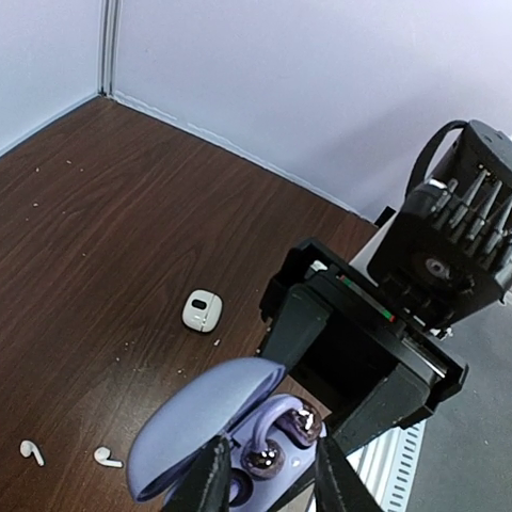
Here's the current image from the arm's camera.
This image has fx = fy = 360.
fingertip-to-white stemmed earbud at 101,453 distance (millimetres):
321
the purple charging case at 229,389 left-right offset from the jaws (millimetres):
left: 12
